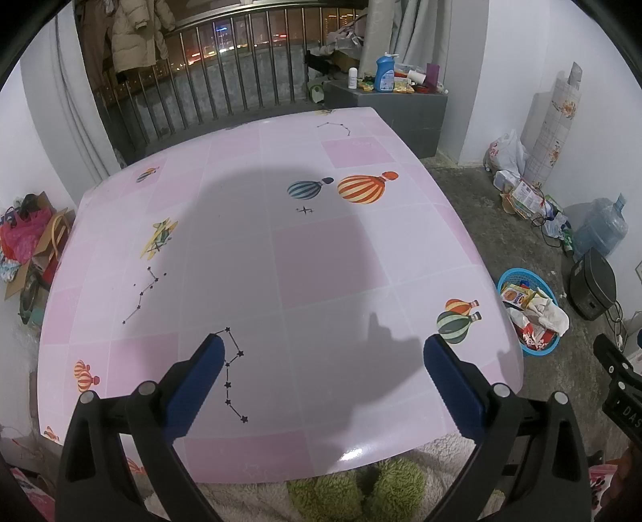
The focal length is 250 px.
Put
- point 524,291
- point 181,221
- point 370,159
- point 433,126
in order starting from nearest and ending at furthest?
point 181,221, point 370,159, point 524,291, point 433,126

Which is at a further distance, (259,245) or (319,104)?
(319,104)

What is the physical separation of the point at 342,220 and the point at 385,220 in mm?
51

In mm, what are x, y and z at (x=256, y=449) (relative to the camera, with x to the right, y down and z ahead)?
(-48, 134, 146)

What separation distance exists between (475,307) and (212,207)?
33.2 cm

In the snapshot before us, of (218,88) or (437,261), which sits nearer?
(437,261)

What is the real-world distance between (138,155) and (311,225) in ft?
6.91

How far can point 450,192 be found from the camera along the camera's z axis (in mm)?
1081

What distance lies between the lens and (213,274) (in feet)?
0.79

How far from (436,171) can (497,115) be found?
0.56m

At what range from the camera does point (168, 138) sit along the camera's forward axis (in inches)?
64.87

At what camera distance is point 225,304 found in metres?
0.22

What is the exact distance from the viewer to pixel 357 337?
0.20 m

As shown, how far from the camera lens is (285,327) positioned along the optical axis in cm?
20.6

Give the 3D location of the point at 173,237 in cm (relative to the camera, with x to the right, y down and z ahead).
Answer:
(-18.7, -4.2, 27.6)

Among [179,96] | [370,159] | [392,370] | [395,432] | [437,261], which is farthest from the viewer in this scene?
[179,96]

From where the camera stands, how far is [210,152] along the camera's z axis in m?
0.40

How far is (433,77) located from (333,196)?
118.4 cm

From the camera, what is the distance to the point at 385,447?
145 millimetres

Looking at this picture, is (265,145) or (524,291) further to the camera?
(524,291)

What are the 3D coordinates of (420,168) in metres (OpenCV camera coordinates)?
(0.156, -0.158, 0.342)

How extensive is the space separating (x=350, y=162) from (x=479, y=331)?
288 millimetres

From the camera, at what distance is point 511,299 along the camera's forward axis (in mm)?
552
